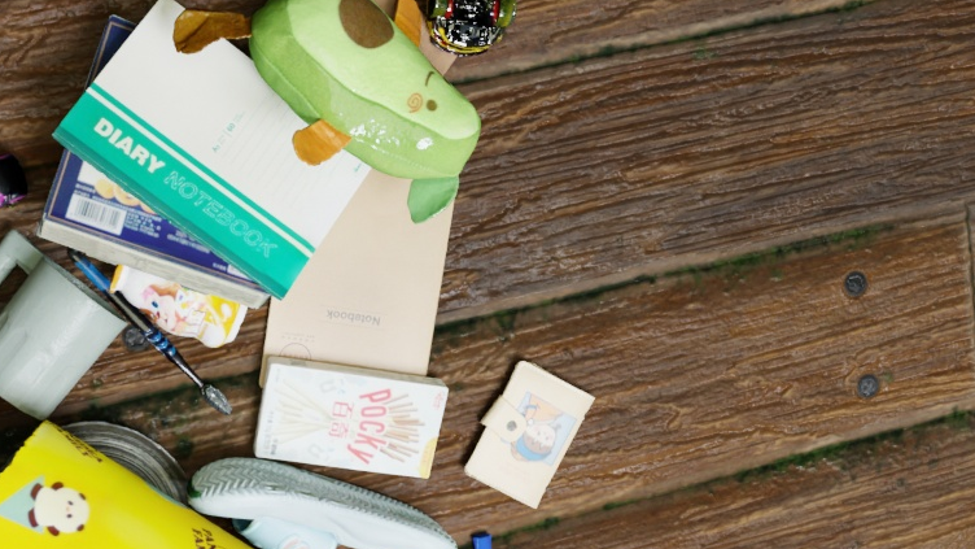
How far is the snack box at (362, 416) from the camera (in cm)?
102.2
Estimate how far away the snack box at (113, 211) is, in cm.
93.2
